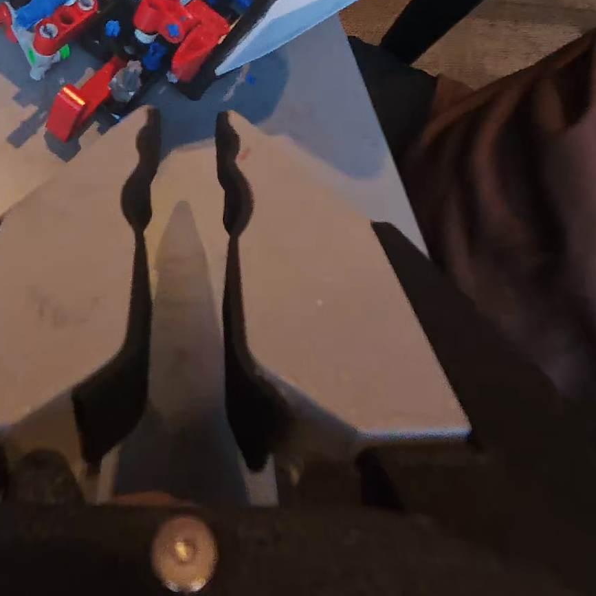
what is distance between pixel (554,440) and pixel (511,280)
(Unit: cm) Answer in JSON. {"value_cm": 20.2}
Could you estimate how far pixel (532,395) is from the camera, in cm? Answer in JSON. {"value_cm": 7.9}
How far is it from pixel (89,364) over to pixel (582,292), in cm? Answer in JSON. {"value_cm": 22.3}
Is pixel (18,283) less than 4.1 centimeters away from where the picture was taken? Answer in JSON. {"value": false}
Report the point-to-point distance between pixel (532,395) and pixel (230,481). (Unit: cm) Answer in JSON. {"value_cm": 11.0}
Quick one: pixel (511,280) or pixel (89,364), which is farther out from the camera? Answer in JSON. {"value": "pixel (511,280)"}
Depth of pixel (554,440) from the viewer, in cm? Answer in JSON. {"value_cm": 7.5}
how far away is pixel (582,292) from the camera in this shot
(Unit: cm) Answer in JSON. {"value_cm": 24.8}
